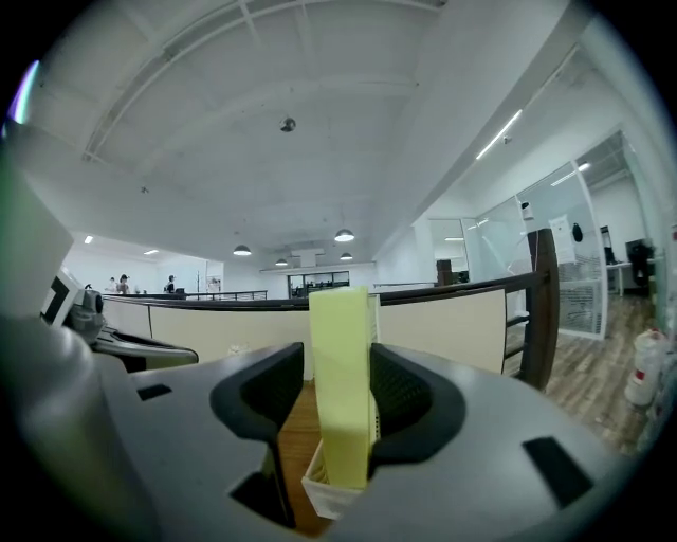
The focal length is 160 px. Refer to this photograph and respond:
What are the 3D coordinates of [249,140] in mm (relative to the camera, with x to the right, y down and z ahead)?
(-1498, -2128, 2010)

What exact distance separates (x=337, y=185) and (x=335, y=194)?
13.21 inches

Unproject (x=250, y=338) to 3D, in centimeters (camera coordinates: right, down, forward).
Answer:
(-34.9, 27.1, 54.8)

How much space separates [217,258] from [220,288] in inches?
44.18

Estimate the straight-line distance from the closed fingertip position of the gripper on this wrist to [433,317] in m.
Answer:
0.514

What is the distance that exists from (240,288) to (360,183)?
5821 millimetres

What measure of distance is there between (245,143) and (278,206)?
217.7 cm

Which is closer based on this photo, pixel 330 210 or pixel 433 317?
pixel 433 317

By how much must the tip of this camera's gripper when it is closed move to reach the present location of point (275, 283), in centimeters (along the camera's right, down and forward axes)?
(-291.7, 60.1, 687.7)

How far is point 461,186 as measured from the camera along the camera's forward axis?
2828mm

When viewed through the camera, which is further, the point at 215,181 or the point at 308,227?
the point at 308,227

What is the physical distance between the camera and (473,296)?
1.569ft

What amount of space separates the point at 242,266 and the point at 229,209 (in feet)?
9.352

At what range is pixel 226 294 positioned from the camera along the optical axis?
512.5 cm

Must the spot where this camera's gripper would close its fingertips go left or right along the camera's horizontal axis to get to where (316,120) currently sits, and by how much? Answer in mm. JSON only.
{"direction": "left", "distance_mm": 335}

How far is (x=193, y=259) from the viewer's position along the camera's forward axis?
4.501 meters

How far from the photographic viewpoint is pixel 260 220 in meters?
4.747

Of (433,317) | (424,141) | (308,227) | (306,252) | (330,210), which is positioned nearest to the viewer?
(433,317)

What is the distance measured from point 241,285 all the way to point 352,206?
524.9 cm

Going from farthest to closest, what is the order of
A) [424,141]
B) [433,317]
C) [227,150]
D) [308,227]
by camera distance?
1. [308,227]
2. [227,150]
3. [424,141]
4. [433,317]

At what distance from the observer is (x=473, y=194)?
2.696m

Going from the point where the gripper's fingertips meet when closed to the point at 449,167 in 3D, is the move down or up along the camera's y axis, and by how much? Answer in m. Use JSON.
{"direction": "up", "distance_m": 1.066}

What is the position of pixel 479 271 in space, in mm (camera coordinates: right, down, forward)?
(3114, 60, 2892)

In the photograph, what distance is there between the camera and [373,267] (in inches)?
247.82

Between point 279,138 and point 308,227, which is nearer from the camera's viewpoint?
point 279,138

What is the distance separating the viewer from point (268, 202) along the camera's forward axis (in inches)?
155.06

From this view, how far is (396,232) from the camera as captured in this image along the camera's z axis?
3.286 metres
